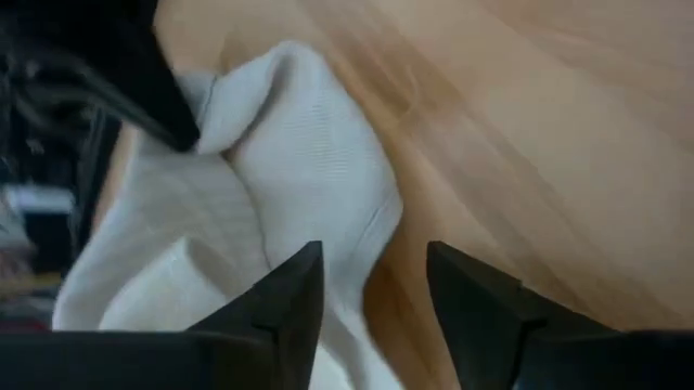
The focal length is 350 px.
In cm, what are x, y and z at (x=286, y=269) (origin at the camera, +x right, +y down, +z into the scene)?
(-1.5, 1.6, 8.3)

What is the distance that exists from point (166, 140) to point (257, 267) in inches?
3.07

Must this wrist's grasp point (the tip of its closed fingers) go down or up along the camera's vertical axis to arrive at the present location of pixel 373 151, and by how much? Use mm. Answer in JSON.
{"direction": "up", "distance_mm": 38}

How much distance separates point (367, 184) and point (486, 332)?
80 millimetres

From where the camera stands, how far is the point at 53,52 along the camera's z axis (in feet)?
0.465

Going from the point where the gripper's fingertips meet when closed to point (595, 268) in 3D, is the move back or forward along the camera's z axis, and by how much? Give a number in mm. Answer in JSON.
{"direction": "back", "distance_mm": 22}

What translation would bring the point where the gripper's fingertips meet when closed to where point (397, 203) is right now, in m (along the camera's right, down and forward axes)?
(0.008, -0.018, 0.022)

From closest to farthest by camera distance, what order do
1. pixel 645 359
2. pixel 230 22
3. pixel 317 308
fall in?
pixel 645 359 < pixel 317 308 < pixel 230 22

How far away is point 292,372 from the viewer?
2.19 inches

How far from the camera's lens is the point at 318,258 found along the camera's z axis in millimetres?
90

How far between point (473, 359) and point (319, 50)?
0.159 metres

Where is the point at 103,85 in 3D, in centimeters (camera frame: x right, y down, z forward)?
(-11.0, -5.1, 15.5)

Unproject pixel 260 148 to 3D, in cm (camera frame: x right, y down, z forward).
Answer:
(-4.7, -2.7, 18.6)

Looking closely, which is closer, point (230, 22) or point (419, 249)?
point (419, 249)

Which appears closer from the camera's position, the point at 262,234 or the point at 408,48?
the point at 408,48

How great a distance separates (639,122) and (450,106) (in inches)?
2.08

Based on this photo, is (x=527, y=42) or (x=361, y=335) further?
(x=361, y=335)

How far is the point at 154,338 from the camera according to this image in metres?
0.036

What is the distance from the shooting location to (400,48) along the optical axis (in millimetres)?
140

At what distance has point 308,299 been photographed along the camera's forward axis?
0.068 metres

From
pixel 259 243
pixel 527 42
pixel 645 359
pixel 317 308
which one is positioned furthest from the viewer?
pixel 259 243

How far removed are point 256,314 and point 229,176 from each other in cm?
13.9

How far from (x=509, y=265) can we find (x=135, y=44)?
0.605 feet

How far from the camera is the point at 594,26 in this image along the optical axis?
0.091 metres

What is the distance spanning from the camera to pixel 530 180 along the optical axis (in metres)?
0.100

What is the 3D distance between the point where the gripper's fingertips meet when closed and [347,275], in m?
0.032

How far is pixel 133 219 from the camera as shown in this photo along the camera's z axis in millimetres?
167
